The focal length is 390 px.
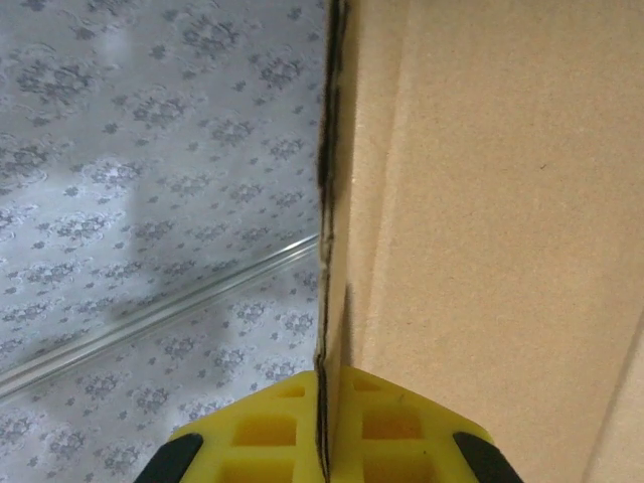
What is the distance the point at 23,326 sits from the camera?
53.2cm

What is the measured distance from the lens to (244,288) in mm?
703

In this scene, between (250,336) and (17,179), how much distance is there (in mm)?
408

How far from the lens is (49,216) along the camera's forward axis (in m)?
0.409

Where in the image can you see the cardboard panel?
(493,221)

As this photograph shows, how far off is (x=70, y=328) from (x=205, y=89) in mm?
445

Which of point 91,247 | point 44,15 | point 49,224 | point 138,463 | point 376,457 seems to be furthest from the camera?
point 138,463

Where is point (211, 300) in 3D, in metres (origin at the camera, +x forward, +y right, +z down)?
(0.685, -0.195, 0.102)

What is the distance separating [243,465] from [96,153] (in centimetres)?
39.8

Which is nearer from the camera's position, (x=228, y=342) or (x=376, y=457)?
(x=376, y=457)

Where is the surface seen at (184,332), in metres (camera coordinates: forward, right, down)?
(0.664, -0.235, 0.153)

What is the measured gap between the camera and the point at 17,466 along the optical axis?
22.21 inches

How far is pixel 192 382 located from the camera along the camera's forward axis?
626 millimetres

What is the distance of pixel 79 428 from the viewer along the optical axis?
589 mm

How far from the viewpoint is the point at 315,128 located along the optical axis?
50.8 cm

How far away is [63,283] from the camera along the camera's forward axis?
0.503 m

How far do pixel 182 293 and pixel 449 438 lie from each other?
0.662 m
